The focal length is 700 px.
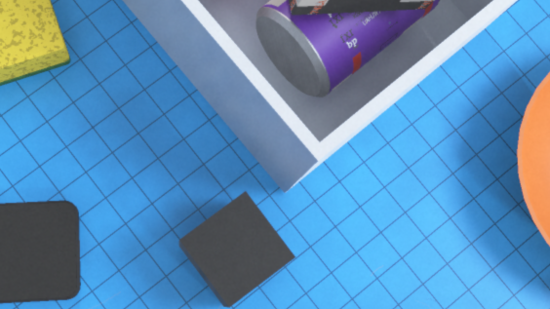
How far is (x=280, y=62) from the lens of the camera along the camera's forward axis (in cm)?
49.9

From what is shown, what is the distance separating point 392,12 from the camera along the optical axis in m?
0.467

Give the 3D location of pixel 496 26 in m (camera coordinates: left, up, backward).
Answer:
(-0.167, 0.096, -0.551)

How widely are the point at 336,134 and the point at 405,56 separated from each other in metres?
0.167

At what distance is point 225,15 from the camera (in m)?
0.520

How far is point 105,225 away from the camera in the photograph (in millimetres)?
480

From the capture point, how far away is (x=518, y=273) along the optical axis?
1.687 ft

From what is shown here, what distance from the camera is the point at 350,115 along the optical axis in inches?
20.39

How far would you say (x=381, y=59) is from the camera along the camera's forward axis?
0.530 metres

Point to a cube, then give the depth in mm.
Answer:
(236,250), 437 mm

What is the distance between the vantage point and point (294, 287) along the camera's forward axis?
490 millimetres

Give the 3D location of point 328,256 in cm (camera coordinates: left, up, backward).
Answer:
(-3.7, -7.2, -49.8)
